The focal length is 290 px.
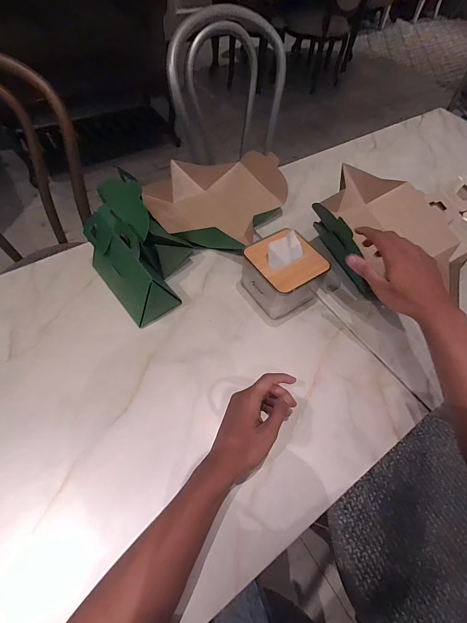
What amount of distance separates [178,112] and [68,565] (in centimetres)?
94.9

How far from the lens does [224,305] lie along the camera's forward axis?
52.4 centimetres

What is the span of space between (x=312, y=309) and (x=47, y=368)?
444 mm

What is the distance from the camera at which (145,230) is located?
1.495 feet

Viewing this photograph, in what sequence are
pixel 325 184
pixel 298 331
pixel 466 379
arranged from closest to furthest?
1. pixel 466 379
2. pixel 298 331
3. pixel 325 184

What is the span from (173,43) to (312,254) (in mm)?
683

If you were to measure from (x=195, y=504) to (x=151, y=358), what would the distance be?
8.54 inches

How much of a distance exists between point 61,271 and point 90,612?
1.566 ft

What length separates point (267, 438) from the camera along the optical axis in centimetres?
35.1

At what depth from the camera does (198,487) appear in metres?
0.333

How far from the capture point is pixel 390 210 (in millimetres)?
610

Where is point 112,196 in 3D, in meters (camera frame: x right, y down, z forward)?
(-0.195, -0.186, 0.475)

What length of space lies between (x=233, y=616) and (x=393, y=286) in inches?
19.85

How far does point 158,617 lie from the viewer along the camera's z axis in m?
0.284

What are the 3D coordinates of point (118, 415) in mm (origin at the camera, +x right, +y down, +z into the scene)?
(-162, 147, 416)

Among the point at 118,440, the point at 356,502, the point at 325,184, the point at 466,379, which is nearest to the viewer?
the point at 466,379

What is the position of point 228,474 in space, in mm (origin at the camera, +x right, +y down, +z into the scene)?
(-6, 185, 336)

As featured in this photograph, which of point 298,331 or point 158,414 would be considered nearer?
point 158,414

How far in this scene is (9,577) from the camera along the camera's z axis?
1.051 feet

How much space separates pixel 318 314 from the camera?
0.525m

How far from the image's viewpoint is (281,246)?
475 millimetres

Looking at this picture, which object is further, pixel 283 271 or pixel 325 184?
pixel 325 184

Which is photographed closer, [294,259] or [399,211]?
[294,259]
